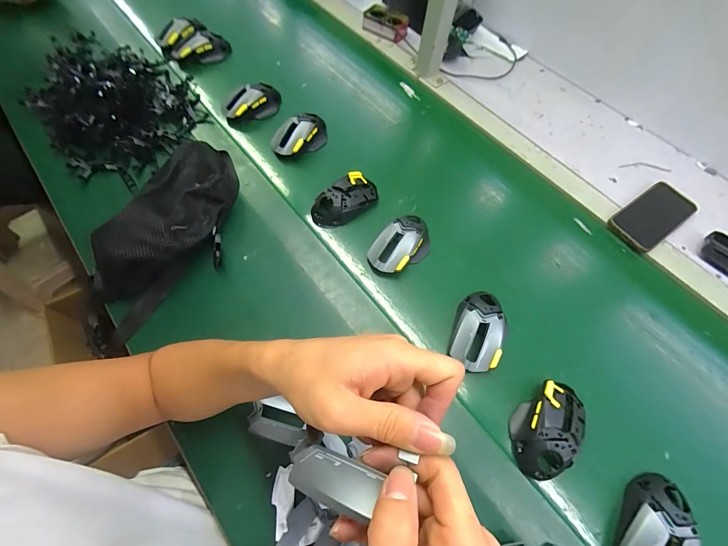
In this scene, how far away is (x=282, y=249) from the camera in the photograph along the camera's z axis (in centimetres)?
49.3

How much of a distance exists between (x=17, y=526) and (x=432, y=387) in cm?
24.8

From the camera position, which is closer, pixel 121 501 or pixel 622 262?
pixel 121 501

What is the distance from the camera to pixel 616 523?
1.211 ft

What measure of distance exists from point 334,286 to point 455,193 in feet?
1.401

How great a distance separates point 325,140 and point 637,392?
619 millimetres

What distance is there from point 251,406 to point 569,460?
38.1 cm

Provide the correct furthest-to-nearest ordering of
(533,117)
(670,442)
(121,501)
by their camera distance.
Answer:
(533,117) > (670,442) > (121,501)

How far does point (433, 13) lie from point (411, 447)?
2.337 feet

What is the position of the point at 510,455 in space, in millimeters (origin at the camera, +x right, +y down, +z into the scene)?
(179, 223, 391)

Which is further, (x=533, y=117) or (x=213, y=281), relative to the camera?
(x=533, y=117)

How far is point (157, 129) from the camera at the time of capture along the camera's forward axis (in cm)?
56.0

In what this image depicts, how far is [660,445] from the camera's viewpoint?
1.336 feet

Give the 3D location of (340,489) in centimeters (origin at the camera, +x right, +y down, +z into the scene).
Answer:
(-1.3, 12.1, 17.8)

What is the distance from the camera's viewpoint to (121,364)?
311 mm

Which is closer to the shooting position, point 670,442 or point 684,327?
point 670,442

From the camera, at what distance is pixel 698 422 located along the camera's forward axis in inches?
16.47

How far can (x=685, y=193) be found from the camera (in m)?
0.569

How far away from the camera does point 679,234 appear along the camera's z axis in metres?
0.530

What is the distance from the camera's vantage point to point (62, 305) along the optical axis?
0.978 m

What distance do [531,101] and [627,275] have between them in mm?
406

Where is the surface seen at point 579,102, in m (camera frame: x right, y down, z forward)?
(0.447, -0.355, 0.665)

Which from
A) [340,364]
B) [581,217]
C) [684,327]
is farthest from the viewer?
[581,217]
